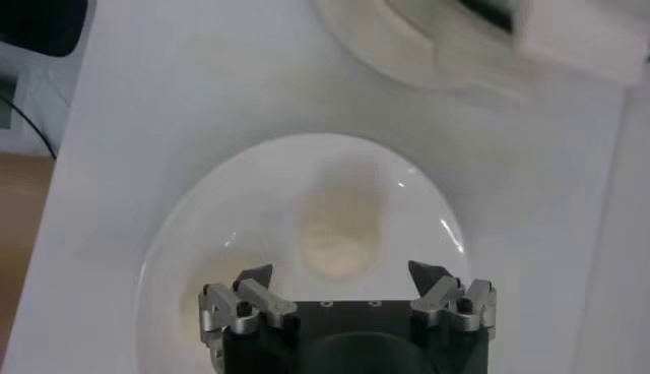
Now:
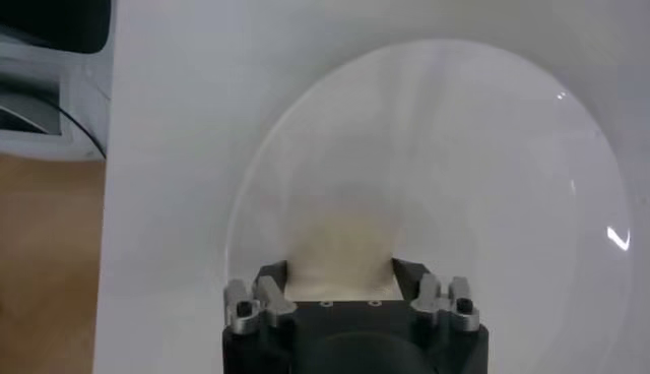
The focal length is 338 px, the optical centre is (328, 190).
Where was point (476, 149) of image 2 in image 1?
[364, 217]
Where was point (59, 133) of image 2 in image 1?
[8, 127]
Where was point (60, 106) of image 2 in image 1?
[14, 102]
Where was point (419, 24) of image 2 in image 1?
[331, 113]
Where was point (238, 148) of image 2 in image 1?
[166, 194]
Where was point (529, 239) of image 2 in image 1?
[400, 292]
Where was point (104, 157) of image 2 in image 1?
[53, 156]
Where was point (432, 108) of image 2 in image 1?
[330, 181]
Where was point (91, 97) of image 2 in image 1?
[50, 98]
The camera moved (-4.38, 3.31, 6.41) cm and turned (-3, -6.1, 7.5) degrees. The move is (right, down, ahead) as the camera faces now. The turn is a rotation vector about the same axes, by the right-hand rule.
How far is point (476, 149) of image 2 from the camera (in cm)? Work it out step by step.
Same point in image 1: (364, 217)
Lens distortion: small
Corrected for the turn = (364, 217) rotated by (3, 6.1, -7.5) degrees = (403, 192)
Disparity in x = 403 - 476 = -73 px
Pixels from centre = 403 - 328 = 75 px
Depth = (focal length * move right - pixels from centre * move ahead) / disparity = (338 * (-4.38) - 75 * 6.41) / (-73) = (-1480.44 - 480.75) / (-73) = -1961.19 / (-73) = 26.9 cm
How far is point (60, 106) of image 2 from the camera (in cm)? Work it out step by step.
Same point in image 1: (14, 102)
Lens distortion: small
Corrected for the turn = (14, 102) rotated by (3, 6.1, -7.5) degrees = (63, 128)
Disparity in y = 128 - 106 = 22 px
Pixels from centre = 128 - 190 = -62 px
Depth = (focal length * move down - pixels from centre * move ahead) / disparity = (338 * 3.31 - (-62) * 6.41) / 22 = (1118.78 - (-397.42)) / 22 = 1516.2 / 22 = 68.9 cm
